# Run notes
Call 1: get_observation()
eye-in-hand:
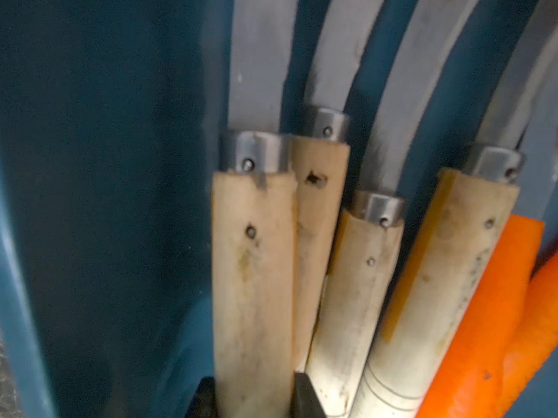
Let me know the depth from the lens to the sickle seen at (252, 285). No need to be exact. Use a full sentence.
From the lens, the sickle seen at (252, 285) is about 7 centimetres away.

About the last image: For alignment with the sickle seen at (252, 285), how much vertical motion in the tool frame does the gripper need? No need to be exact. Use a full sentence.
In the wrist camera image, the vertical offset of the sickle seen at (252, 285) from the gripper's pointing line is 5 centimetres up.

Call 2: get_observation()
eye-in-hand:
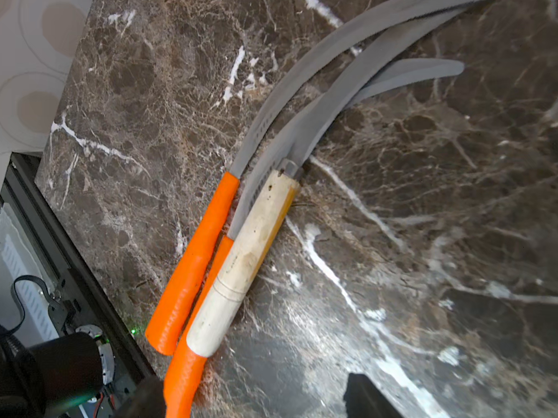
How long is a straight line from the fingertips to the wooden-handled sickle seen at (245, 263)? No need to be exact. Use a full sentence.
The gap from the gripper tips to the wooden-handled sickle seen at (245, 263) is around 9 centimetres.

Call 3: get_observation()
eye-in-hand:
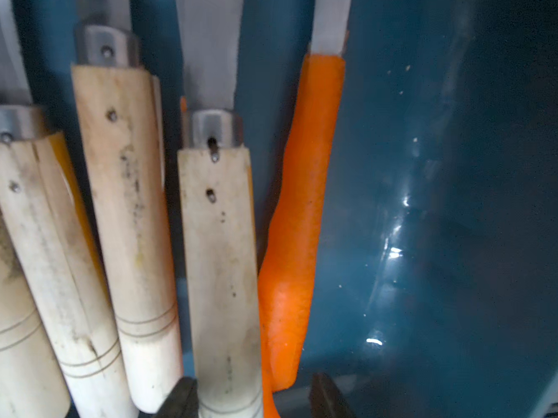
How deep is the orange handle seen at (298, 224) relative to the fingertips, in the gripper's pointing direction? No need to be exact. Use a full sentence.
The axial distance from the jaws to the orange handle seen at (298, 224) is 4 centimetres.

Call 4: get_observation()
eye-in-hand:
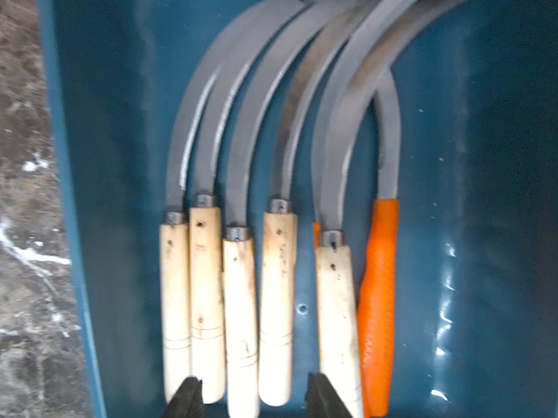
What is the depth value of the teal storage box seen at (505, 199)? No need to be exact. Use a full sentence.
The picture puts the teal storage box seen at (505, 199) at a depth of 16 centimetres.

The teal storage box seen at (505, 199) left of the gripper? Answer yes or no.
No.

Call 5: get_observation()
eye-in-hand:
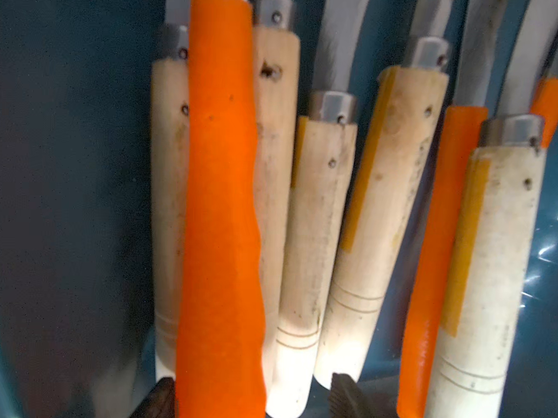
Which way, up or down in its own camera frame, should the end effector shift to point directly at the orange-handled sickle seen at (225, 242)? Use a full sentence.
To face the orange-handled sickle seen at (225, 242) head-on, the arm should shift in its camera frame up.

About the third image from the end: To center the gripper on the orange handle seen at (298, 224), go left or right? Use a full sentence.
Measured against the claw, the orange handle seen at (298, 224) lies right.

